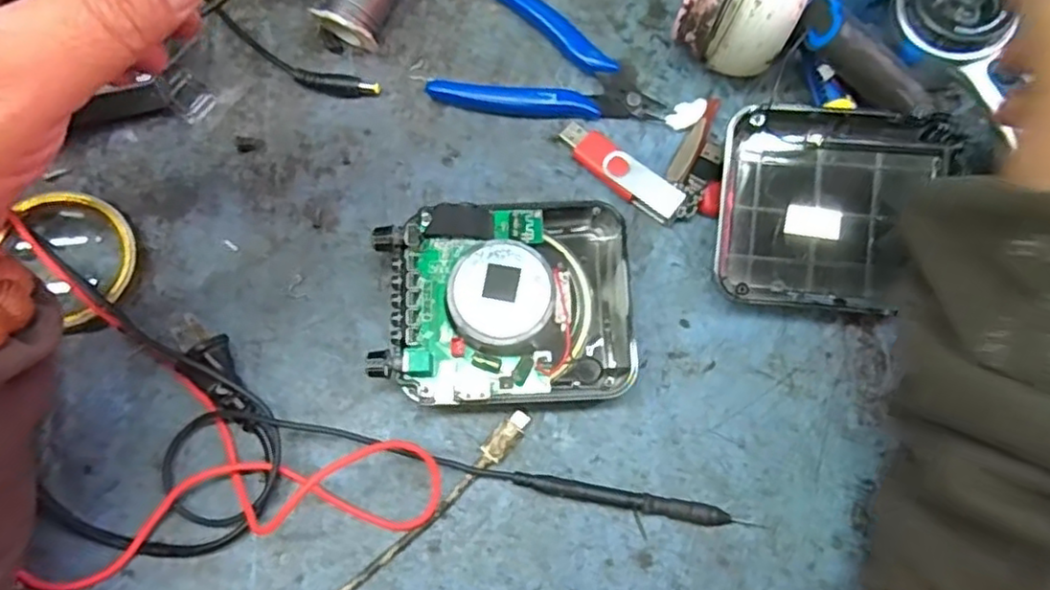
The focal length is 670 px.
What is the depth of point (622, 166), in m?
0.347
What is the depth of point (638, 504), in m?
0.306
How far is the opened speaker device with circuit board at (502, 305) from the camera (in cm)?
31.9
